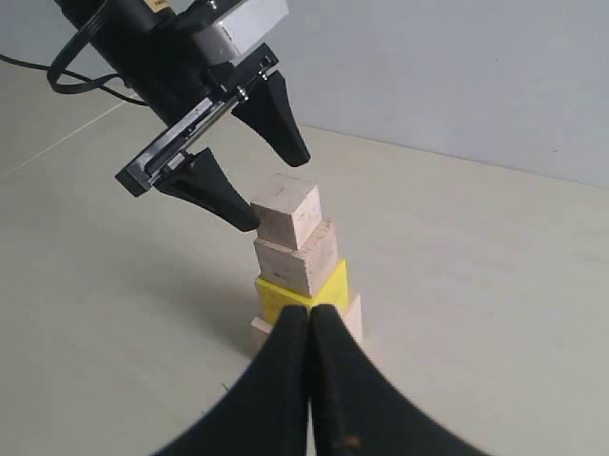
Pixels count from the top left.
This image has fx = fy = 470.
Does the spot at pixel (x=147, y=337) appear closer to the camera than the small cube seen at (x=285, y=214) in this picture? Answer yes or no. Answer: no
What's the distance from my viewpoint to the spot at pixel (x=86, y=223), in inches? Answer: about 27.7 inches
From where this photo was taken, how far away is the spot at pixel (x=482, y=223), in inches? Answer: about 24.8 inches
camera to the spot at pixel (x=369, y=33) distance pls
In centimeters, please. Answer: about 66.5 centimeters
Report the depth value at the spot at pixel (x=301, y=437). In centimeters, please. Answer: about 6.9 centimeters
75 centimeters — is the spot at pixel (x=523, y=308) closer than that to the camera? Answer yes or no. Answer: yes
